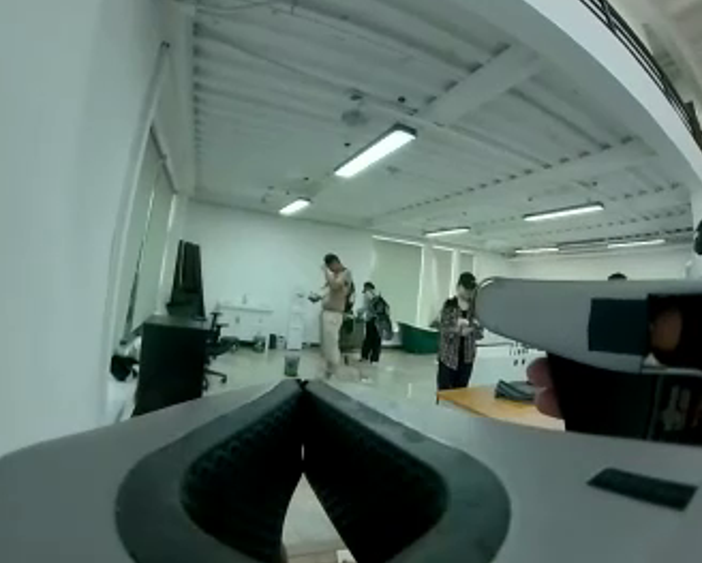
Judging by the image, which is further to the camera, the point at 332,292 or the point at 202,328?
the point at 332,292

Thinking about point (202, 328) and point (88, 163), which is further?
point (202, 328)

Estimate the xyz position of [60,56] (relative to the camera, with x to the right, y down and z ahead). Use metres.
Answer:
(-0.698, -0.533, 0.468)

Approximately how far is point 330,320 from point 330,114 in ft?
9.40

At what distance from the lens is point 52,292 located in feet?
2.46

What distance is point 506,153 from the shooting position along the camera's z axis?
2.99 metres

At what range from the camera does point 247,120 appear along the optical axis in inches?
108.24

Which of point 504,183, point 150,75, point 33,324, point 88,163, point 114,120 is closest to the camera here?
point 33,324

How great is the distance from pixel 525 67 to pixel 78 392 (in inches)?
112.31

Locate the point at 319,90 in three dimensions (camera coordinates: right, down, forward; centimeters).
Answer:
(-20.9, -148.4, 223.0)

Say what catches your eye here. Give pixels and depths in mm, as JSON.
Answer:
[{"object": "distant people", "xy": [334, 315], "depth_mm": 4615}]

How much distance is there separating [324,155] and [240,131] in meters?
1.02

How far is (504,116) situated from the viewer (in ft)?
8.00

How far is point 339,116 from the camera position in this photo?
8.667ft

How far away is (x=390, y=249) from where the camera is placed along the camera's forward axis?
595.4cm

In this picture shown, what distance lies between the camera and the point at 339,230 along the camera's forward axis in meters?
5.70

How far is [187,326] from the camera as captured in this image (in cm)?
184.4

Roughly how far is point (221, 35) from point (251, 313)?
4.30 m
